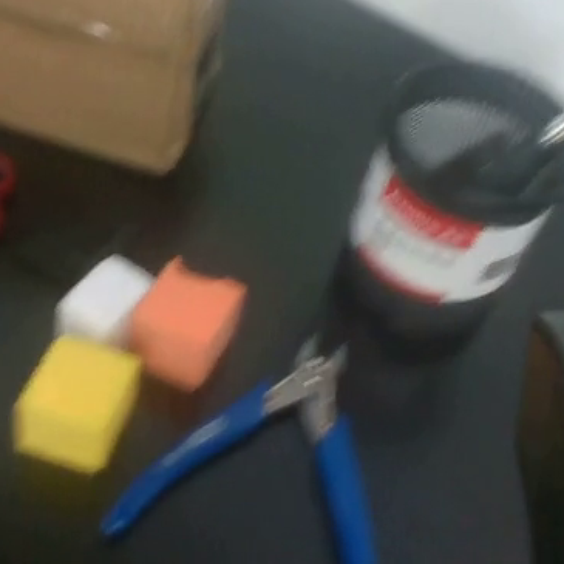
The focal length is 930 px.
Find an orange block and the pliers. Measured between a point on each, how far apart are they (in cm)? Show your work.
Orange block: pixel (186, 320), depth ≈ 39.4 cm
Pliers: pixel (306, 390), depth ≈ 41.3 cm
Gap in the image plane ≈ 6.2 cm
Depth gap = 41.3 - 39.4 = 1.9 cm
Straight-line distance = sqrt(gap in the image plane^2 + depth gap^2) = sqrt(6.2^2 + 1.9^2) = 6.5 cm
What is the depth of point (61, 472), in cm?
37.5
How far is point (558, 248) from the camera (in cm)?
50.6
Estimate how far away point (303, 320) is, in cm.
44.6
